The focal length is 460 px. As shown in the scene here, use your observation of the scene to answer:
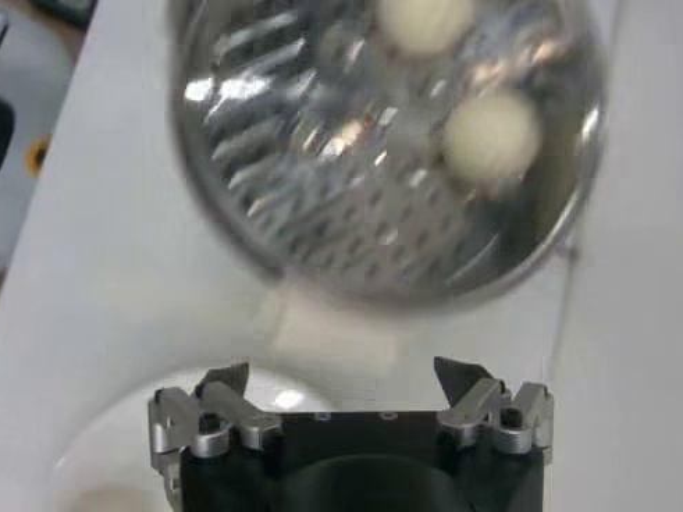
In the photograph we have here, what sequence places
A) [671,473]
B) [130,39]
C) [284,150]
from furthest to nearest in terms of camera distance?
[671,473], [130,39], [284,150]

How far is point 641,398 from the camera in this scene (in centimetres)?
59.3

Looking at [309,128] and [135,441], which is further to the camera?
[135,441]

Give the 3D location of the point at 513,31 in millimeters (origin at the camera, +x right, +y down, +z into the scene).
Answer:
(133, -174, 361)

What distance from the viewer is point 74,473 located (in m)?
0.384

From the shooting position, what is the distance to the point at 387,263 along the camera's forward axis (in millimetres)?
355

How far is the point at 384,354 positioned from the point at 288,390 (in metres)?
0.179

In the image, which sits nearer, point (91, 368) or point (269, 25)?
point (269, 25)

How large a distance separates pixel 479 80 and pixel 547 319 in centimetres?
32.8

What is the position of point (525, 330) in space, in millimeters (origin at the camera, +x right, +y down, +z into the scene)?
(221, 90, 558)

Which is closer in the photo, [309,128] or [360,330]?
[360,330]

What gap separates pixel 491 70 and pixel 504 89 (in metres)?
0.024

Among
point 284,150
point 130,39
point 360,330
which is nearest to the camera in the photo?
point 360,330

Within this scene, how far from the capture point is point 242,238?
12.33 inches

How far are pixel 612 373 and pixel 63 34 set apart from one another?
1249 millimetres

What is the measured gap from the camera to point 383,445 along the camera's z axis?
0.148m

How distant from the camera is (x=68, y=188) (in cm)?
41.9

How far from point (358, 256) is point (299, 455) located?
0.215 meters

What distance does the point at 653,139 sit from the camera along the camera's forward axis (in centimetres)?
58.3

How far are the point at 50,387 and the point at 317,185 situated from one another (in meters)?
0.307

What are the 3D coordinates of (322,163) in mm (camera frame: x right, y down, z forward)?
(-15, -69, 342)

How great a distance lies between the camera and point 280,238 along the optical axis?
32.7 centimetres

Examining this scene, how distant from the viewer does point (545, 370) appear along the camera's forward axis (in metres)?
0.563
